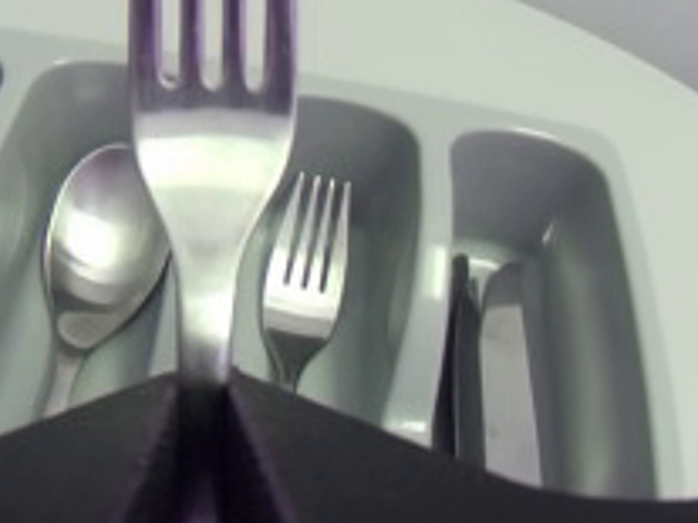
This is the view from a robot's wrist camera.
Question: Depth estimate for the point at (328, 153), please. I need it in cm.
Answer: 24.8

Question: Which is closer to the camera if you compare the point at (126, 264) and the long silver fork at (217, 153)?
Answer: long silver fork at (217, 153)

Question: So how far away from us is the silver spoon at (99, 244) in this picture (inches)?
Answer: 9.0

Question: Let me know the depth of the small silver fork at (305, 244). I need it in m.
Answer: 0.247

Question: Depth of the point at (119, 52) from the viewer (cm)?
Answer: 22.9

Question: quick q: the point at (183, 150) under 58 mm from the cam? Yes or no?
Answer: No

